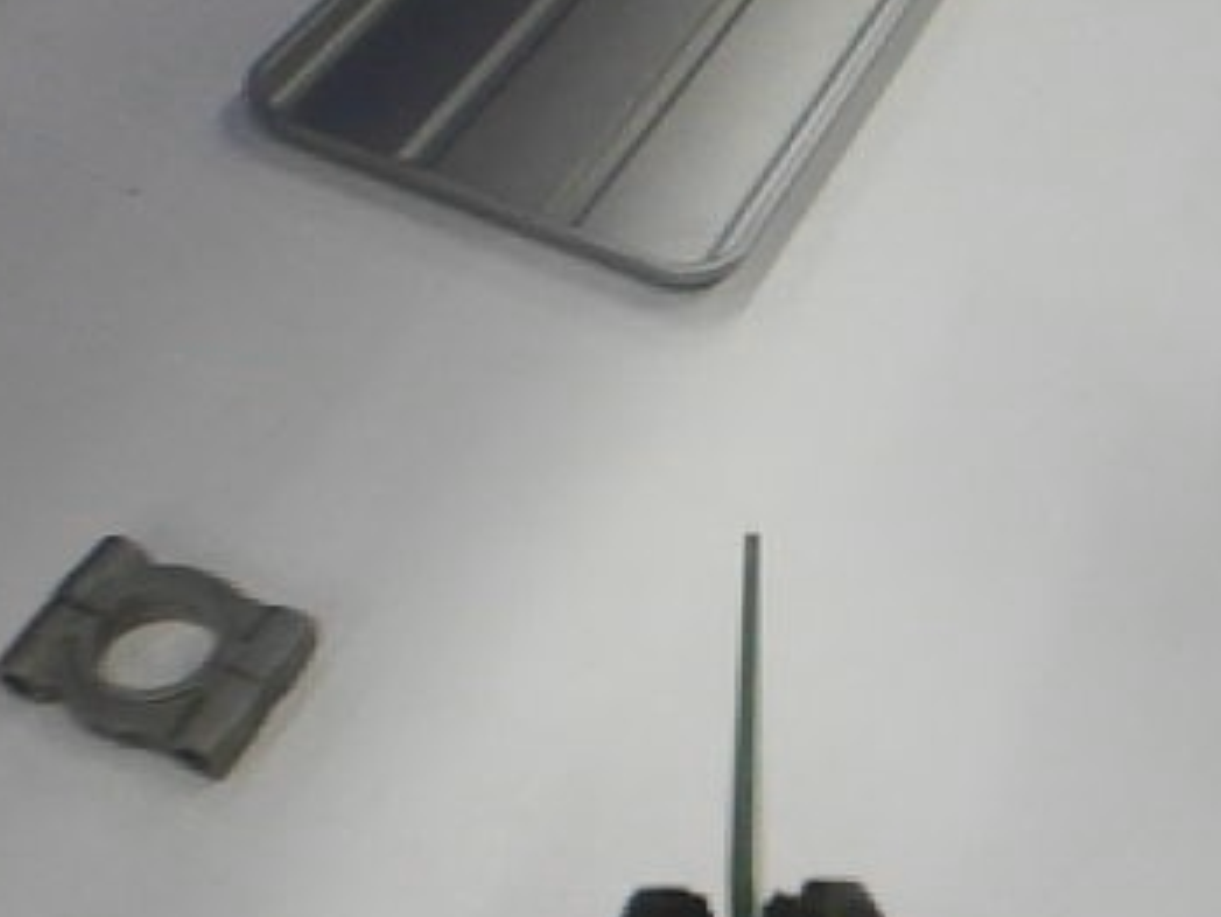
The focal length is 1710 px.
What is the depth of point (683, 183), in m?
0.47
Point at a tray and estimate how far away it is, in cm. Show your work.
Pixel: (607, 50)
Endpoints: (257, 68), (883, 68)
Span in pixels = 883 − 257 = 626 px
True span ≈ 17.9 cm
Distance from the camera = focal length × true span / span in pixels = 1710 × 17.9 / 626 = 48.9 cm
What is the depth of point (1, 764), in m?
0.35
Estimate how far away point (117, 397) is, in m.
0.41
